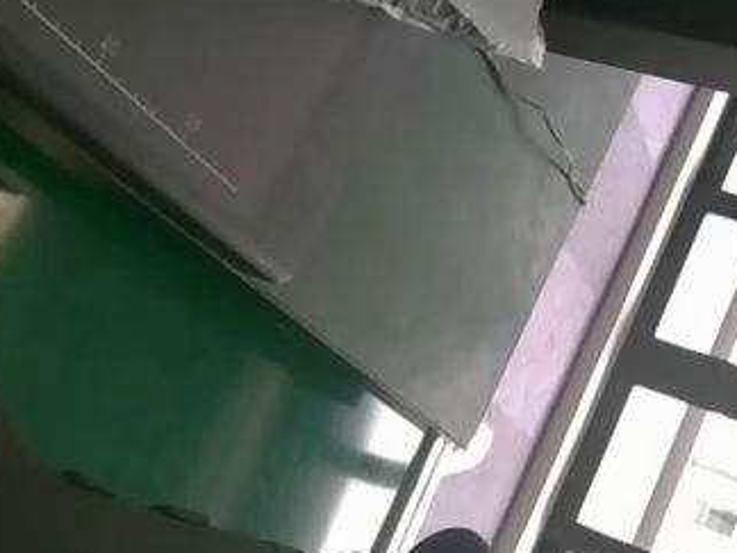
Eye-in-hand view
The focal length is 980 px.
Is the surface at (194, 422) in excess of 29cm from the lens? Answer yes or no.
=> yes
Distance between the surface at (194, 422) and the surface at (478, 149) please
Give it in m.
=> 0.238
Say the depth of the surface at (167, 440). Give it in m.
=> 0.535
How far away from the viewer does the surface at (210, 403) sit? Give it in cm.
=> 55.4
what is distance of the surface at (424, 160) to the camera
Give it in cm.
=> 58.6
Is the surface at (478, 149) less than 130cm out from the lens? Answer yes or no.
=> yes
